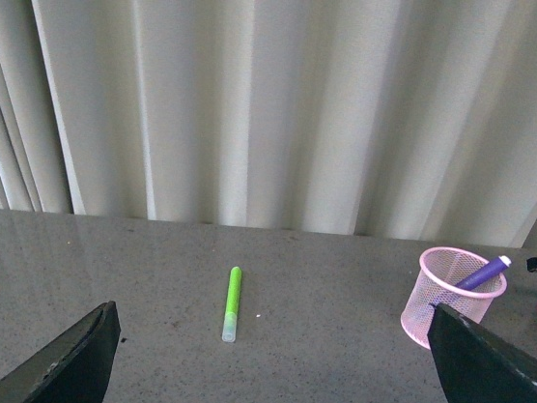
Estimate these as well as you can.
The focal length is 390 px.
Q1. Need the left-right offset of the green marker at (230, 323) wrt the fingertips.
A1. 0.6 inches left to line up with the green marker at (230, 323).

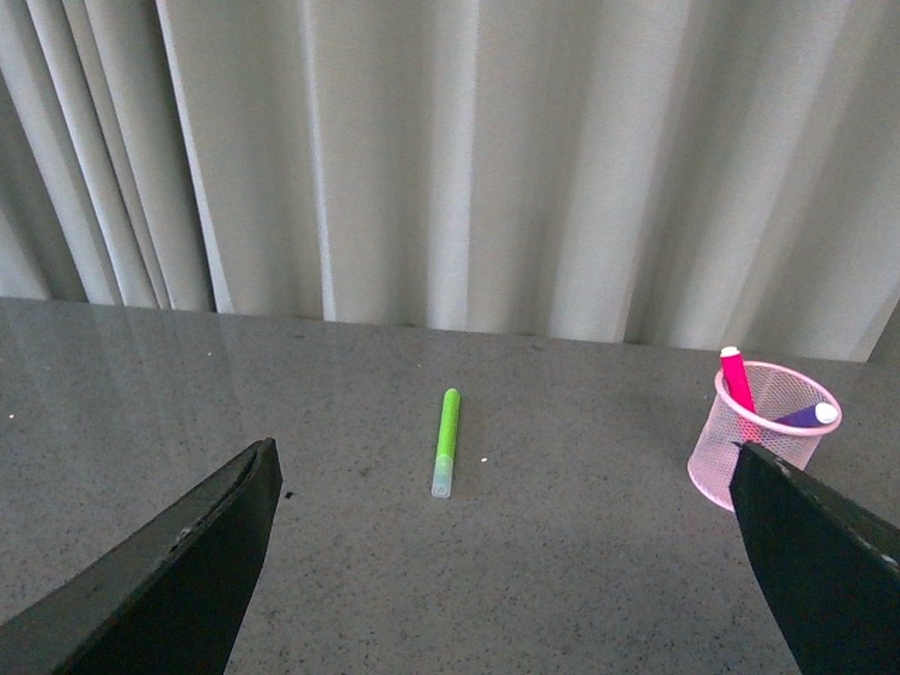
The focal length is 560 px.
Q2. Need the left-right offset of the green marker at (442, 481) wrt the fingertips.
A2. 0.6 inches left to line up with the green marker at (442, 481).

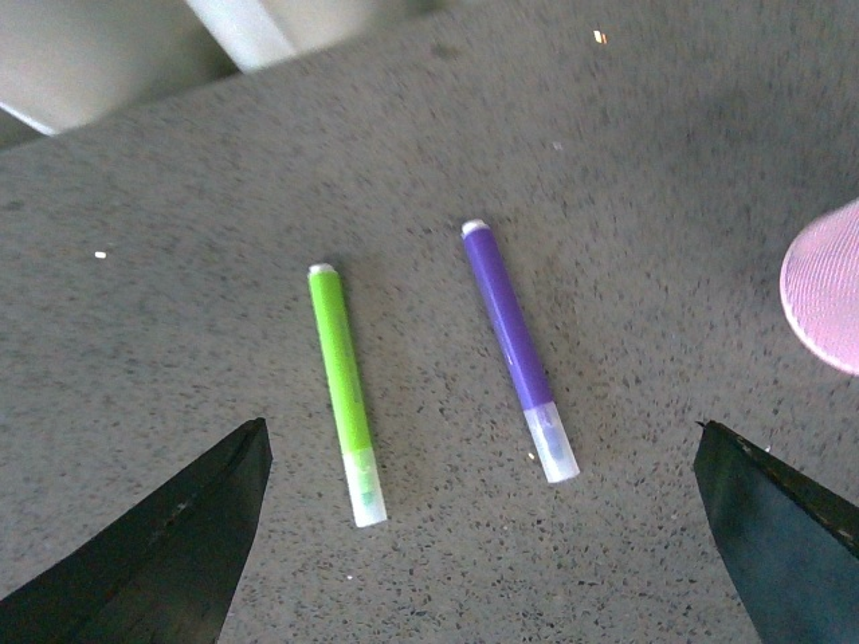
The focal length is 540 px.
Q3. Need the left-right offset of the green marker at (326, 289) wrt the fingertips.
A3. 2.4 inches left to line up with the green marker at (326, 289).

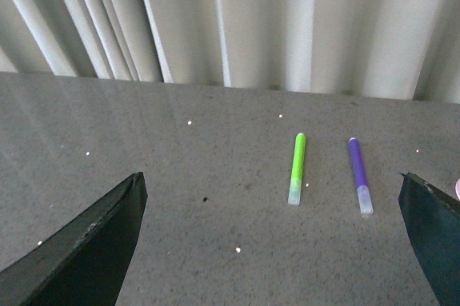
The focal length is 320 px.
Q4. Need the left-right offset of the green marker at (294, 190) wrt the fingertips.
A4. 2.6 inches right to line up with the green marker at (294, 190).

